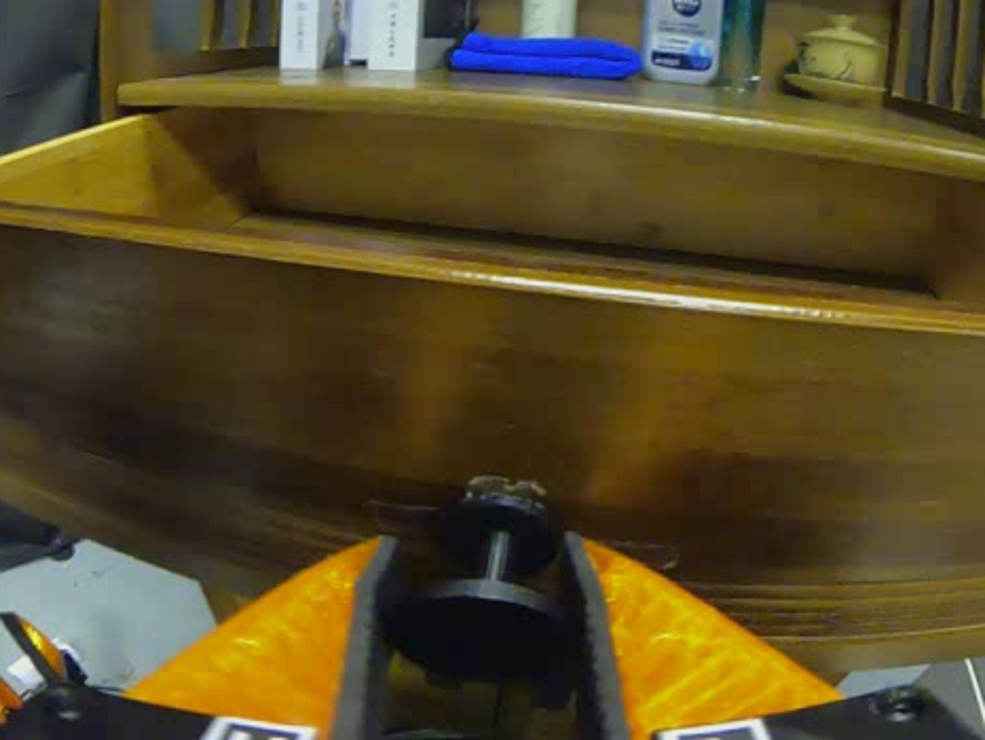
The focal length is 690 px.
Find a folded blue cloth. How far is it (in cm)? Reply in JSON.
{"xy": [544, 56], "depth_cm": 46.7}
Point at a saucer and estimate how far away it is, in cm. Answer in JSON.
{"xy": [823, 87], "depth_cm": 48.8}
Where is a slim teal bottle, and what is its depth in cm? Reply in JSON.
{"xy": [745, 7], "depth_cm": 47.6}
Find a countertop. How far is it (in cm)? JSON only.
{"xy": [607, 106], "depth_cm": 29.4}
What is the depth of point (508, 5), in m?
0.602
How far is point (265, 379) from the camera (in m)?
0.148
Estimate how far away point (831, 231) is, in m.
0.400
